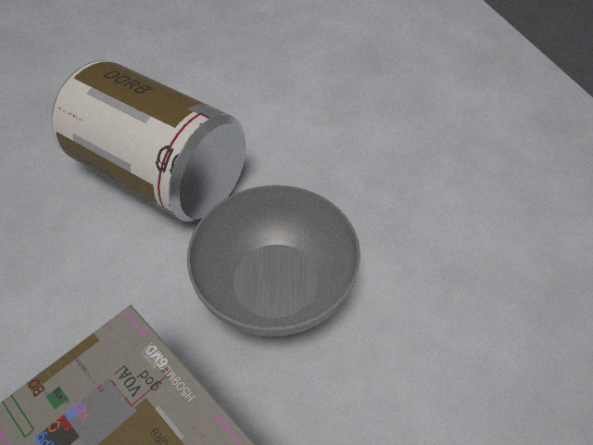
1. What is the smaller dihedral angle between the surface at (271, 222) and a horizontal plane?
45°
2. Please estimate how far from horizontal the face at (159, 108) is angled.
2°
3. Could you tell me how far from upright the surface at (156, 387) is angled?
90°
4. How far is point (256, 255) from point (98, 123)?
5.0 in
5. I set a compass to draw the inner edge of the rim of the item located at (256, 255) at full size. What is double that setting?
3.7 in
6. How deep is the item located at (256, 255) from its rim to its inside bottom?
1.3 in
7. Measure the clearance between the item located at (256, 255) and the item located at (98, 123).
0.6 in
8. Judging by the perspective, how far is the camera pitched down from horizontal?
53°
